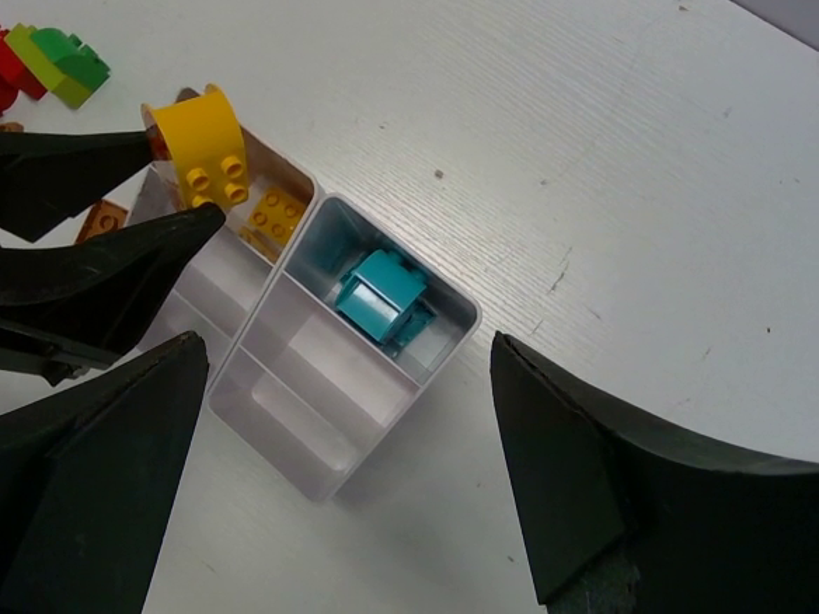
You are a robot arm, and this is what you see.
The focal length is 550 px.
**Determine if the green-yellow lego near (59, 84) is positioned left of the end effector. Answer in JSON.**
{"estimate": true}

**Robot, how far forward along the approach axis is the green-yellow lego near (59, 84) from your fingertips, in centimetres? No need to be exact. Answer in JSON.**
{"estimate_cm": 30}

